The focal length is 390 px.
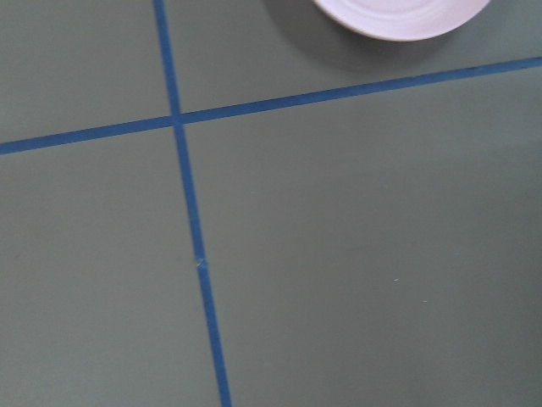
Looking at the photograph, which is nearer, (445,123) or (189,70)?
(189,70)

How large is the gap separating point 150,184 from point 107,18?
15.6 cm

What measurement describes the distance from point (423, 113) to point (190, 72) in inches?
9.05

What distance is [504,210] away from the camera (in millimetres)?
402

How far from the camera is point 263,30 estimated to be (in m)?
0.373

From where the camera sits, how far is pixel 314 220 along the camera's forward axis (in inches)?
15.03

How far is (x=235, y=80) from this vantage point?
372 millimetres

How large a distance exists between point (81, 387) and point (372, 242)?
0.305 metres

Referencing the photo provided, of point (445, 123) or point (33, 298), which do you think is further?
point (445, 123)

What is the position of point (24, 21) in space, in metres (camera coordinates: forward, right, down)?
(0.352, -0.222, -0.166)

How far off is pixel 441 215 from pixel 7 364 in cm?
43.3

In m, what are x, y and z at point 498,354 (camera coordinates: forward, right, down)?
(0.405, 0.234, 0.153)

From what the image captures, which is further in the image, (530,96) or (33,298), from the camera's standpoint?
(530,96)

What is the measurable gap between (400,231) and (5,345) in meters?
0.385

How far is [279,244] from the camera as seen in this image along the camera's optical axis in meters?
0.379

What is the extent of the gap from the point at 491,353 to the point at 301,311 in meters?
0.204

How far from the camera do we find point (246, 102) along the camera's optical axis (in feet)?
1.224

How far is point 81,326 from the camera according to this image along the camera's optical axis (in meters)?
0.361

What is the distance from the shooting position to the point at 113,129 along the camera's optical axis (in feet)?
1.185

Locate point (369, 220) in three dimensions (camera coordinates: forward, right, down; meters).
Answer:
(0.388, 0.097, 0.015)

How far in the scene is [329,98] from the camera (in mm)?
381
